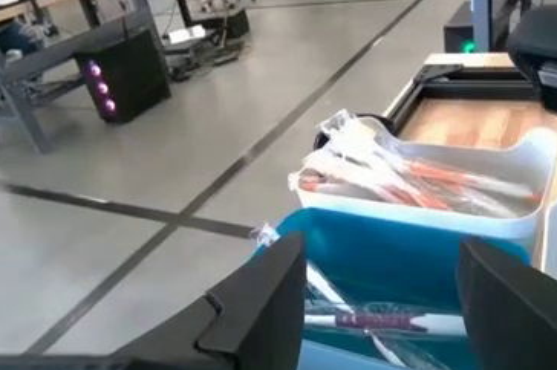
Q: how far are the fingertips from the blue bin at (389, 260)? about 279 millimetres
